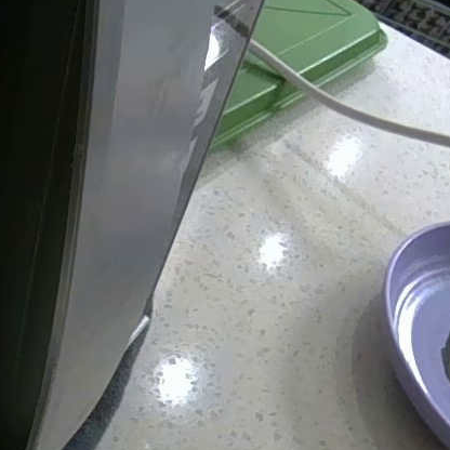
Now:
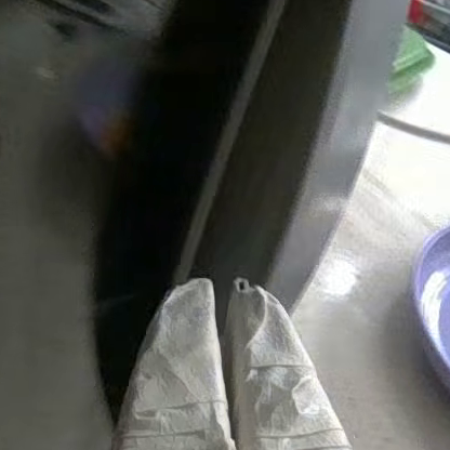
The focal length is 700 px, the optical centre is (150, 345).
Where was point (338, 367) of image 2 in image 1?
[308, 404]
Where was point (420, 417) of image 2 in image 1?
out of view
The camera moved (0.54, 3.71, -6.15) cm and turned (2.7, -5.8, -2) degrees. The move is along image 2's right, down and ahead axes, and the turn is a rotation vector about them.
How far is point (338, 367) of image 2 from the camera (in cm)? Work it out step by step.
In image 1: (308, 404)
Lens distortion: small
Corrected for the turn = (308, 404) rotated by (-2.7, 5.8, 2) degrees = (383, 447)
Disparity in y = 447 − 367 = 80 px
Pixels from centre = 447 − 345 = 102 px
Depth = (focal length × move down − pixels from centre × move ahead) ÷ disparity = (700 × 3.71 − 102 × (-6.15)) ÷ 80 = (2597 − (-627.3)) ÷ 80 = 3224.3 ÷ 80 = 40.3 cm
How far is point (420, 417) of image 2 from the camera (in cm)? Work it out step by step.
In image 1: out of view, so can't triangulate
Depth by eye ≈ 39.1 cm
